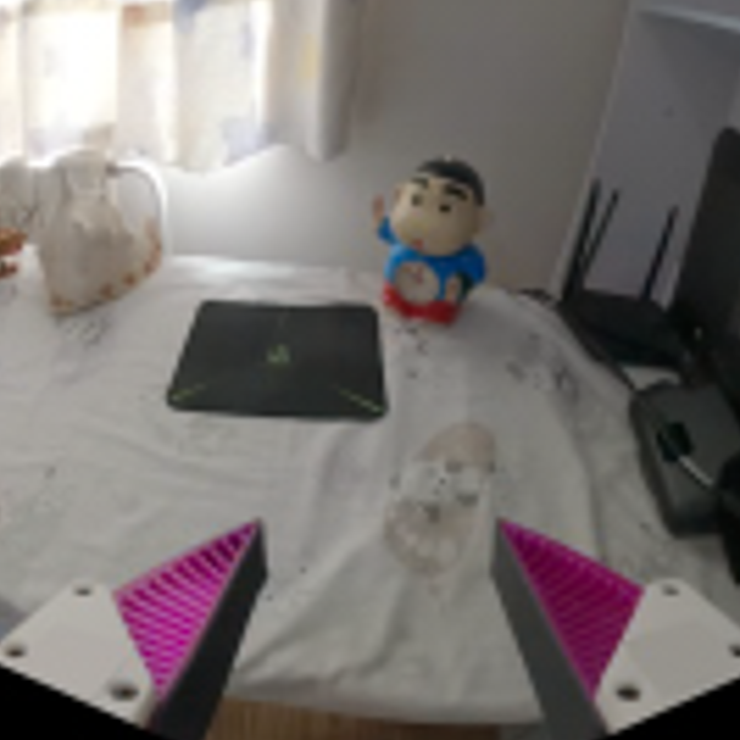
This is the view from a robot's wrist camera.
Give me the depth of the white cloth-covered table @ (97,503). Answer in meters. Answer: About 0.409 m
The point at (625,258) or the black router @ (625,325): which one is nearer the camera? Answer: The black router @ (625,325)
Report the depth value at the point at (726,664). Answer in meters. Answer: About 0.059 m
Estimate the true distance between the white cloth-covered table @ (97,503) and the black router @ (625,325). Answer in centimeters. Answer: About 76.0 cm
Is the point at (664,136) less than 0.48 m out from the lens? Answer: No
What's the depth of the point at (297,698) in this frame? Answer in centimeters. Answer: About 32.6 cm
